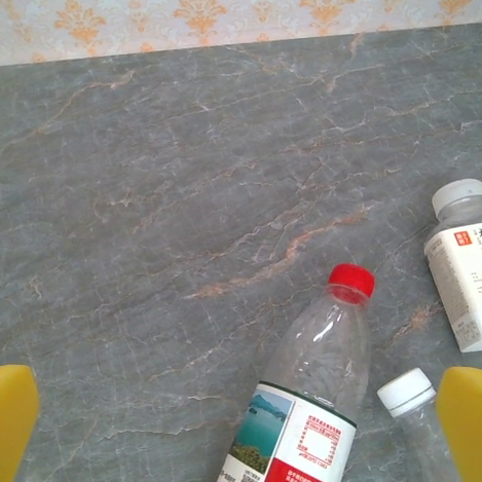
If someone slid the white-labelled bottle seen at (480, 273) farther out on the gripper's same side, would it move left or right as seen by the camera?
right

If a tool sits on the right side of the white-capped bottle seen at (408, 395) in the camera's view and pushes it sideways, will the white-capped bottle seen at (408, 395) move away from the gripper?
no

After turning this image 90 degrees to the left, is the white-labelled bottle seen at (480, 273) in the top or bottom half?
top

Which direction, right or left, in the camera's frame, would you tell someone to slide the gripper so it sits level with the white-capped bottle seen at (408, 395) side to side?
right

